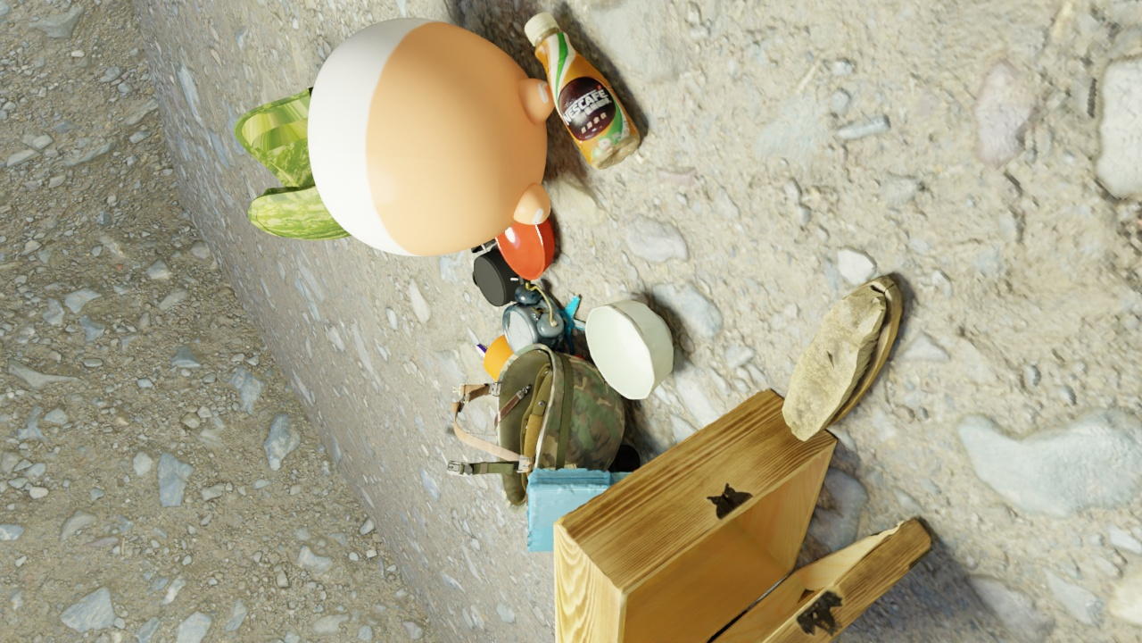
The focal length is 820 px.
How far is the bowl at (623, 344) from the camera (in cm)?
93.5
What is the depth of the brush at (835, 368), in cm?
70.8
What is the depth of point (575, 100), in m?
0.802
